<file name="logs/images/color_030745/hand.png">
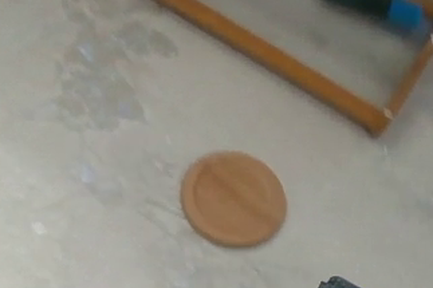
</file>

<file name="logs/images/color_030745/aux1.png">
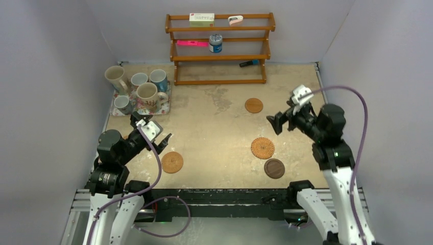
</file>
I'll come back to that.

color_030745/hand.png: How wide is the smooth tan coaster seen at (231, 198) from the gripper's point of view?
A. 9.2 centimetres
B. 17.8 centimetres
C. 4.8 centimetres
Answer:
A
